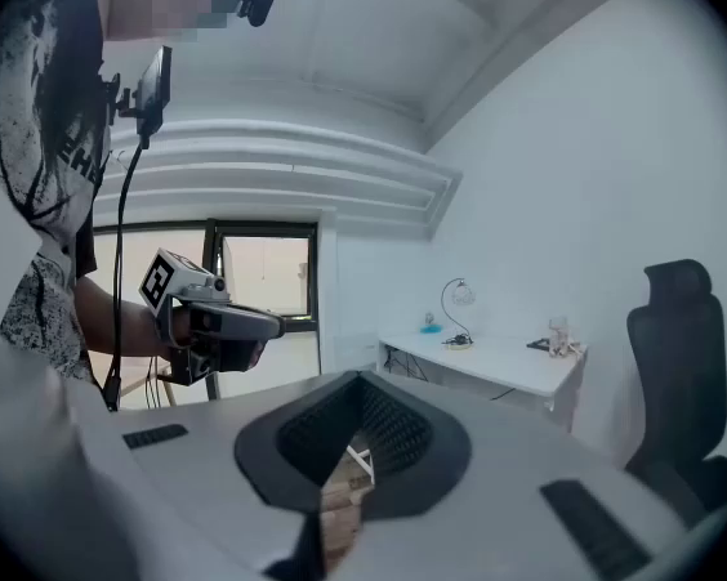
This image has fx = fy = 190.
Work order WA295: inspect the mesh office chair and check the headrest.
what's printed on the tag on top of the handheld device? It has a black and white square fiducial-style marker.
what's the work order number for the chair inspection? The work order number is WA295.
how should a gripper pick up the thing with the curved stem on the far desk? Grip it gently by the stem or base and keep clear of the delicate round shade.
Looking from the camera, how much further away is the spot at <281, 351> than the spot at <460, 366>? In cm, please. A rough figure will do. Spell it out. fifty-nine centimetres
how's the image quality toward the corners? Dark, blurry and distorted by the wide lens.
Estimate depth: the lamp near <462, 295>. In cm, please. A rough figure will do. Spell it out. ninety-nine centimetres
